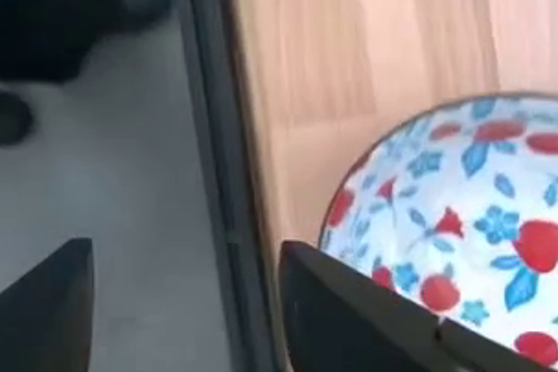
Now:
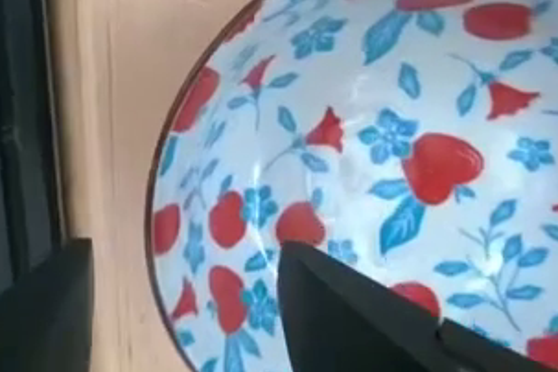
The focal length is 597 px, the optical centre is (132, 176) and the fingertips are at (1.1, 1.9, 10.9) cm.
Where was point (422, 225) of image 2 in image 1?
[538, 288]
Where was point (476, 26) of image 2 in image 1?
[537, 148]
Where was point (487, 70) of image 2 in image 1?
out of view
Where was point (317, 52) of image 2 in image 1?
[429, 172]
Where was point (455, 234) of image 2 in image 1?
out of view
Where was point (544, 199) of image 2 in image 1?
out of view
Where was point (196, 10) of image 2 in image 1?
[345, 153]
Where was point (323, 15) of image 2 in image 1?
[423, 151]
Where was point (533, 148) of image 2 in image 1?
out of view
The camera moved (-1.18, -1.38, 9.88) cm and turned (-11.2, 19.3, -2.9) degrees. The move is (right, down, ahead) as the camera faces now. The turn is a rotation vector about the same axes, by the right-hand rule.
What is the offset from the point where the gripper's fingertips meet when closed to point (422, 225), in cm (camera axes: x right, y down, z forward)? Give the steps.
In image 1: (538, 288)
Lens distortion: small
With the camera's turn undone = (538, 288) rotated by (11.2, -19.3, 2.9) degrees = (284, 174)
Disparity in x = 284 - 422 = -138 px
Pixels from centre = 284 - 132 = 152 px
Depth = (focal length × move right - pixels from centre × move ahead) / disparity = (597 × (-1.18) - 152 × 9.88) / (-138) = (-704.46 - 1501.76) / (-138) = -2206.22 / (-138) = 16.0 cm
Right of the camera = (x - centre x) × depth / focal length = (422 - 132) × 16.0 / 597 = 7.8 cm
Down from the camera = (y - centre y) × depth / focal length = (225 - 176) × 16.0 / 597 = 1.3 cm
Offset = (right, down, depth) - fingertips = (7.8, 1.3, 16.0) - (1.1, 1.9, 10.9) = (6.7, -0.6, 5.1) cm
Would closing now pinch that exact spot? no
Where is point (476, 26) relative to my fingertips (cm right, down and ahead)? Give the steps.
In image 1: (537, 148)
Lens distortion: small
With the camera's turn undone = (537, 148) rotated by (11.2, -19.3, 2.9) degrees = (299, 54)
Disparity in x = 299 - 476 = -177 px
Pixels from centre = 299 - 132 = 167 px
Depth = (focal length × move right - pixels from centre × move ahead) / disparity = (597 × (-1.18) - 167 × 9.88) / (-177) = (-704.46 - 1649.96) / (-177) = -2354.42 / (-177) = 13.3 cm
Right of the camera = (x - centre x) × depth / focal length = (476 - 132) × 13.3 / 597 = 7.7 cm
Down from the camera = (y - centre y) × depth / focal length = (26 - 176) × 13.3 / 597 = -3.3 cm
Offset = (right, down, depth) - fingertips = (7.7, -3.3, 13.3) - (1.1, 1.9, 10.9) = (6.6, -5.2, 2.4) cm
Would closing now pinch that exact spot? no
